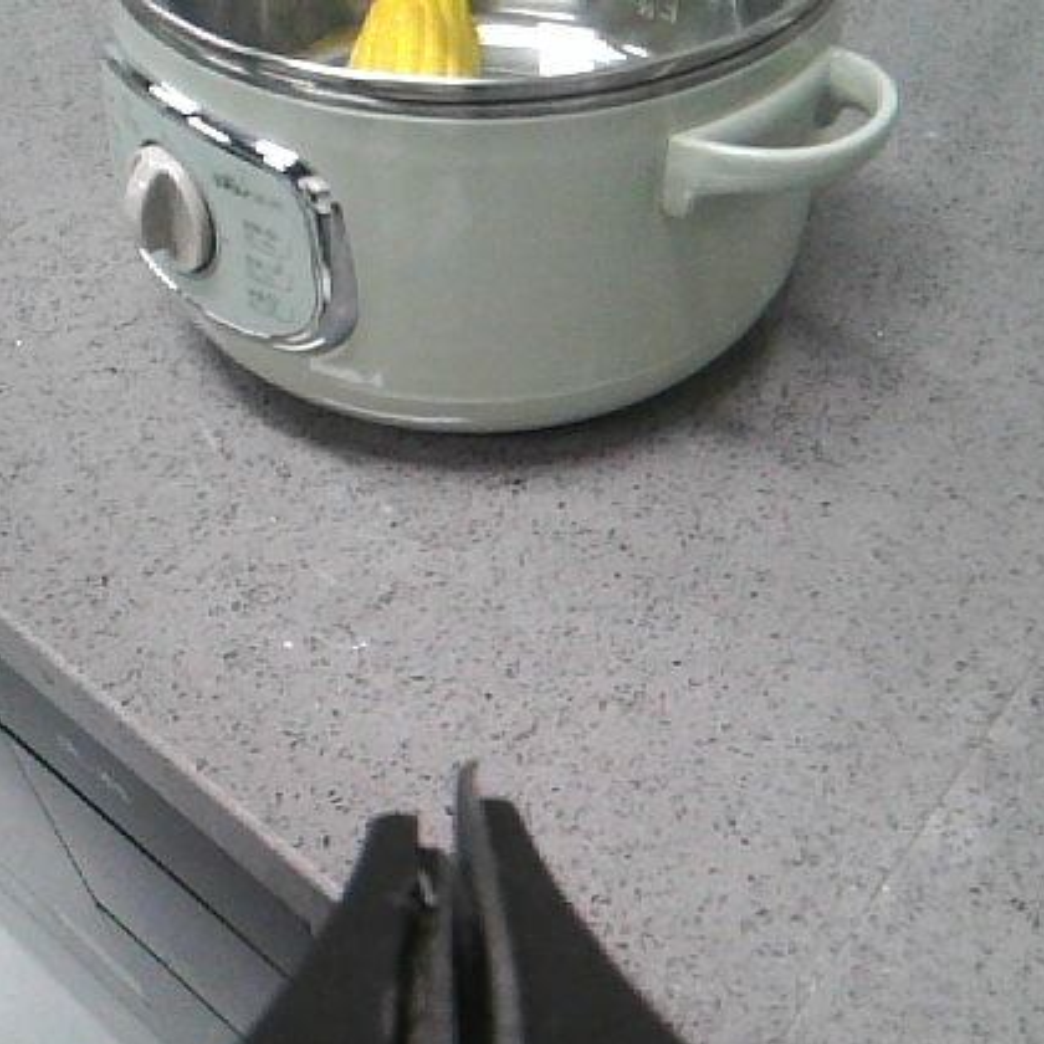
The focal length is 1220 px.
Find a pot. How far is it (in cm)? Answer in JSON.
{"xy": [518, 247], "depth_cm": 34.8}
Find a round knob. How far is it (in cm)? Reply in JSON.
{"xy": [165, 205], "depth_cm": 37.0}
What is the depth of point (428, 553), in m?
0.400
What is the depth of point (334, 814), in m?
0.340
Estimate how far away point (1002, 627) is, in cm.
37.7
